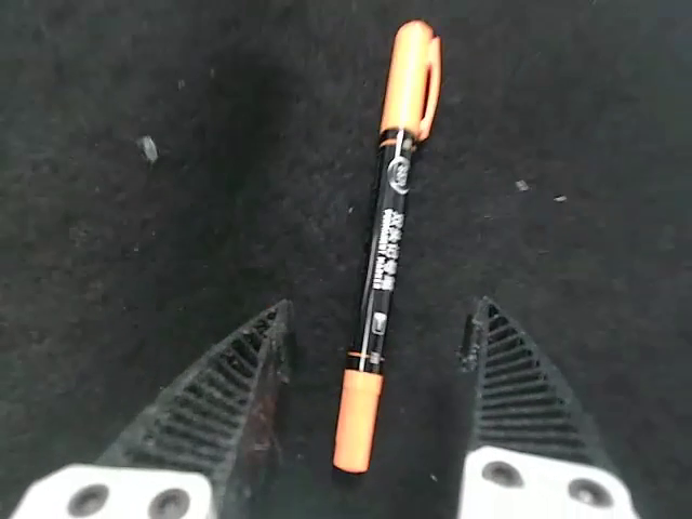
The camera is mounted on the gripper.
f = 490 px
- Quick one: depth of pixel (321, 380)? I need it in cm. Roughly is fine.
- The depth is 15 centimetres.
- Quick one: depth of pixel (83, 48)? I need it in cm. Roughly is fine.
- The depth is 17 centimetres.
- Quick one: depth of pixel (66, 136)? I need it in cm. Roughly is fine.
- The depth is 16 centimetres.
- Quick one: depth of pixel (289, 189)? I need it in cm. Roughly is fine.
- The depth is 16 centimetres.
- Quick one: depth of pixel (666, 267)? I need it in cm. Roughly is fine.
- The depth is 16 centimetres.
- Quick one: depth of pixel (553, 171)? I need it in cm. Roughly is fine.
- The depth is 17 centimetres.
